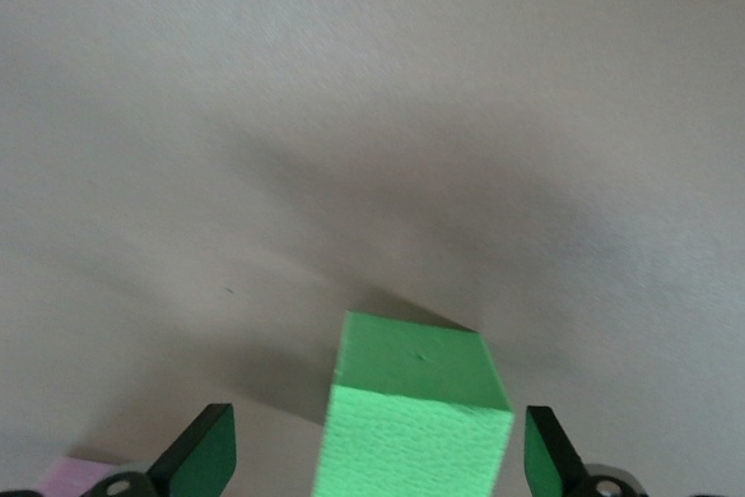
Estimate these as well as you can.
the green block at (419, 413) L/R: right
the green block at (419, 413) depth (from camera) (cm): 16.3
